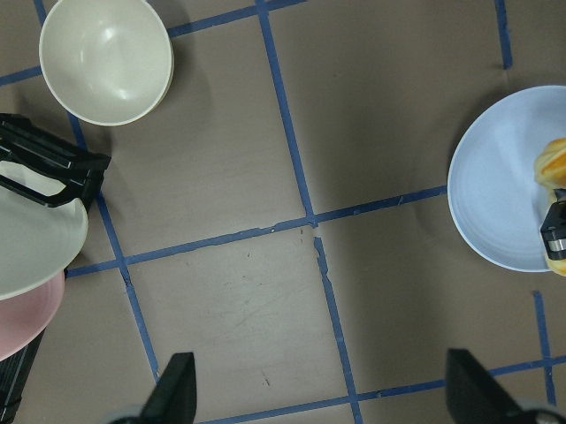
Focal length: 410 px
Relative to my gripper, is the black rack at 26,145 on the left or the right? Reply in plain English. Compared with the jaws, the black rack at 26,145 is off to the left.
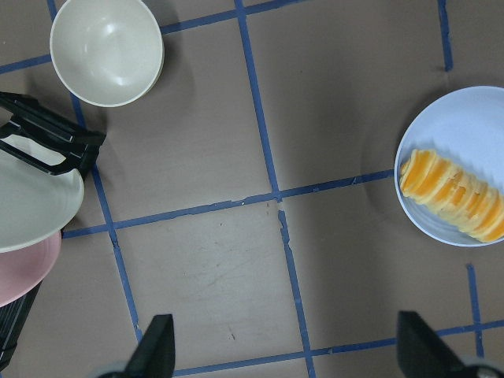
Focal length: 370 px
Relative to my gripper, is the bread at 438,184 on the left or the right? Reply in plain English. Compared with the jaws, the bread at 438,184 is off to the right.
